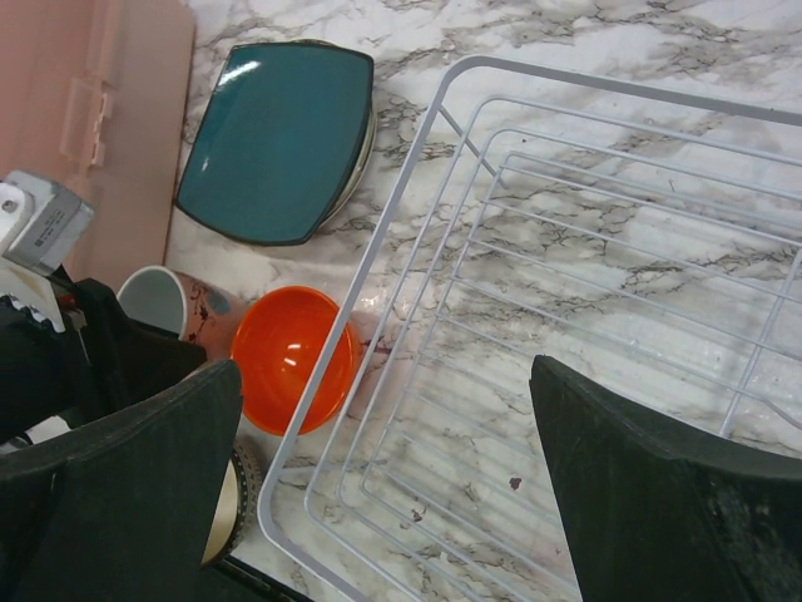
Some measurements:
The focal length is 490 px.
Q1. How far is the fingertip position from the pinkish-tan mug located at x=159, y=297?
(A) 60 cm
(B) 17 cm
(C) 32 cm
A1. C

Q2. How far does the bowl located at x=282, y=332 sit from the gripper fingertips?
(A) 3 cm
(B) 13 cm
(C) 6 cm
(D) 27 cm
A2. D

